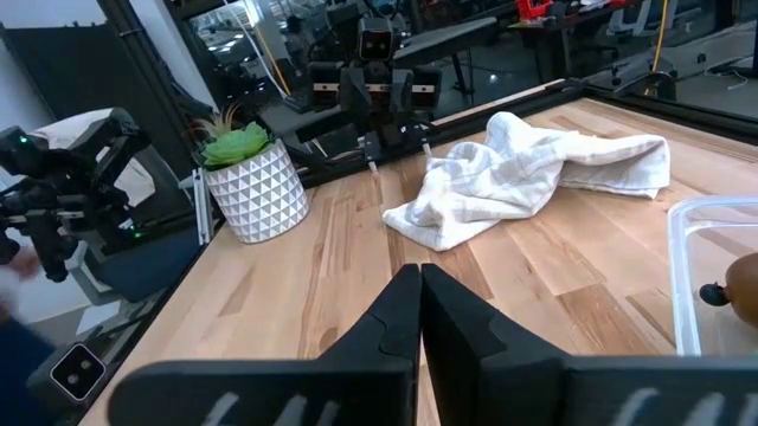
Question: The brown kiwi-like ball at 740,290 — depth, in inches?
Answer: 8.7

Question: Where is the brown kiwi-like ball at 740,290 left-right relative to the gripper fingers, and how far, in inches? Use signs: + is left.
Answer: -7.6

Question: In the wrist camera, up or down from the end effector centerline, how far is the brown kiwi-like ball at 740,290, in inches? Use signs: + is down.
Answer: 2.5

